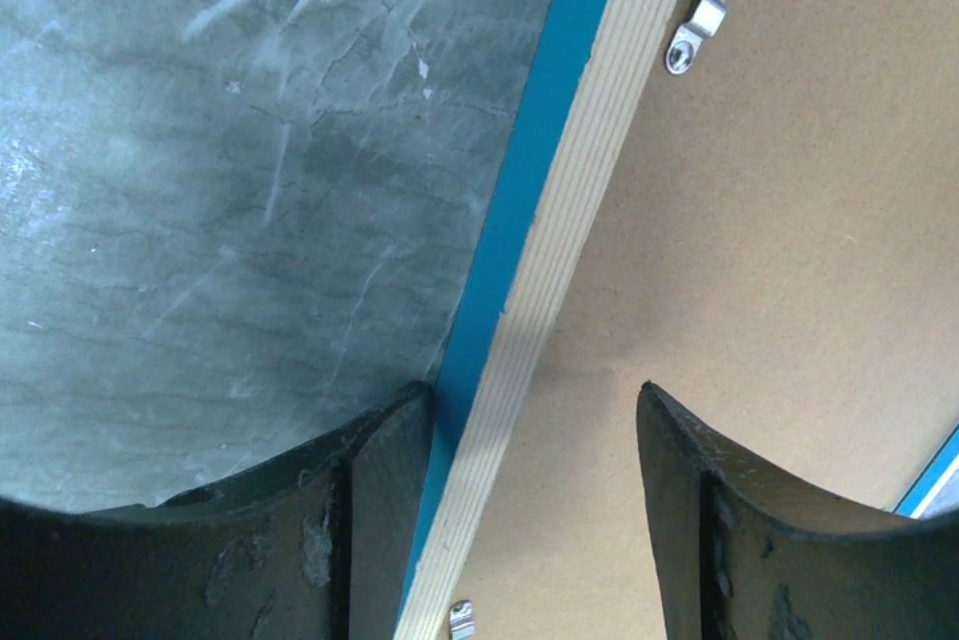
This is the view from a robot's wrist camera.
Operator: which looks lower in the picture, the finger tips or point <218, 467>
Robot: point <218, 467>
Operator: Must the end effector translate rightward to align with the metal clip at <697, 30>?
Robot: yep
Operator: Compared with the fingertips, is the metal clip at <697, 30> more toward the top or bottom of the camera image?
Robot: top
